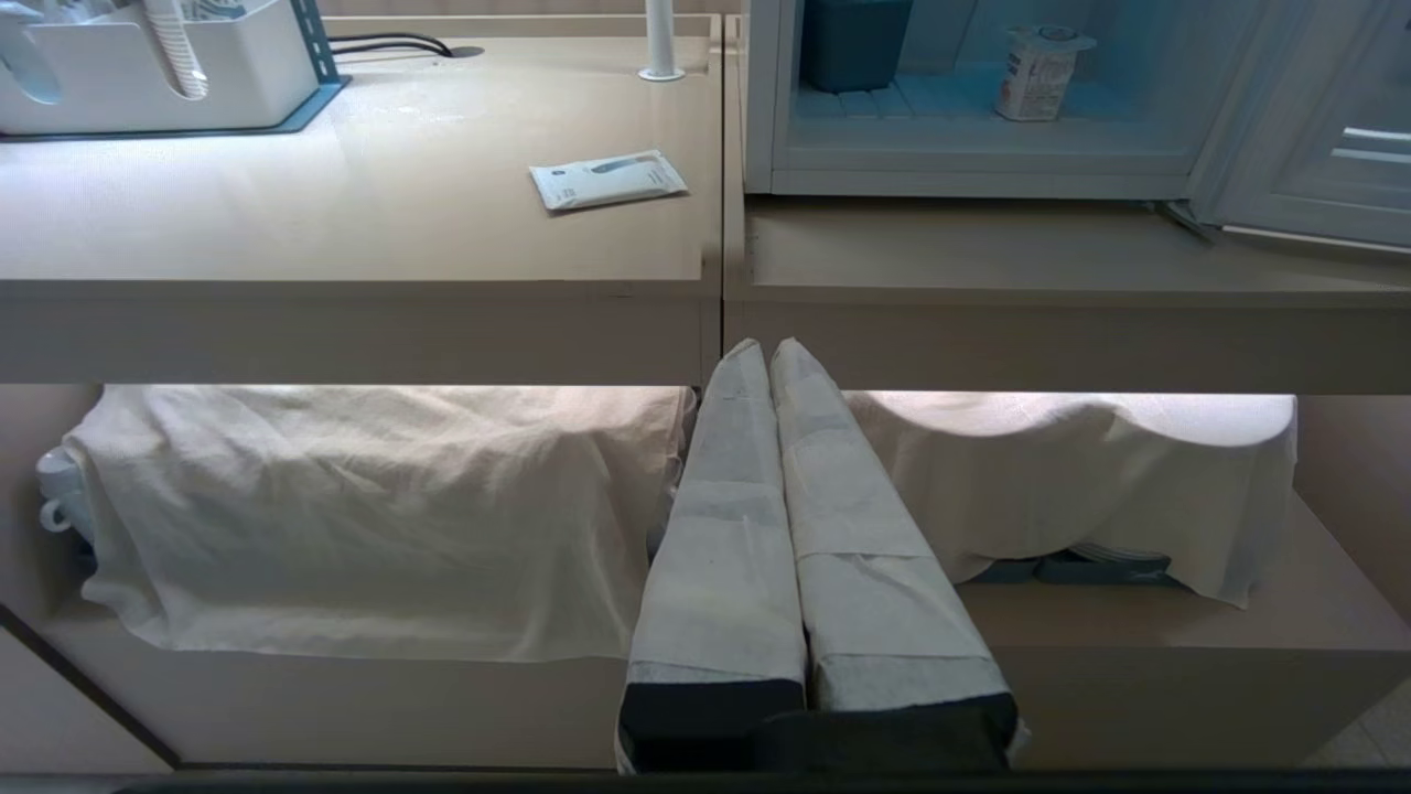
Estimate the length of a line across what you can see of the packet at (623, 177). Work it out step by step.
Actual size: about 12.2 cm
Edges: (538, 190), (675, 170)
Size in the image = sqrt((675 - 538)^2 + (190 - 170)^2) = 138 px
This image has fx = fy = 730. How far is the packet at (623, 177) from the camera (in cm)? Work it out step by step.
Depth = focal length * actual size / size in the image = 730 * 12.2 / 138 = 64.5 cm
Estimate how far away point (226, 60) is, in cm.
70.1
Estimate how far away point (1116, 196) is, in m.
0.582
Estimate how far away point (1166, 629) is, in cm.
85.9
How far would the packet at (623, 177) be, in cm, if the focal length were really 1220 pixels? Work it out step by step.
Depth = focal length * actual size / size in the image = 1220 * 12.2 / 138 = 107.9 cm
